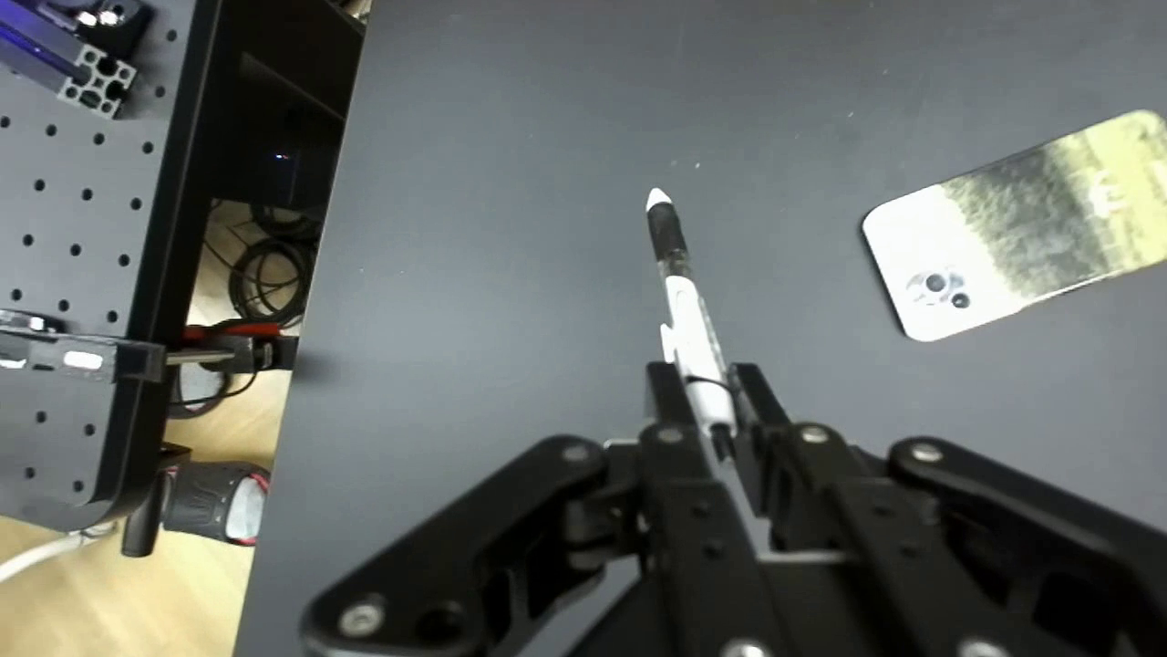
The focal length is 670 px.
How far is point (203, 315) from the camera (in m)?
1.22
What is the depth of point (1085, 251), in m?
0.34
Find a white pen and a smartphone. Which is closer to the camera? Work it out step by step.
White pen: at (692, 320), depth ~ 17.7 cm
Smartphone: at (966, 232), depth ~ 34.4 cm
Comparison: 17.7 < 34.4
Answer: white pen
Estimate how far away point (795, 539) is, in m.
0.12
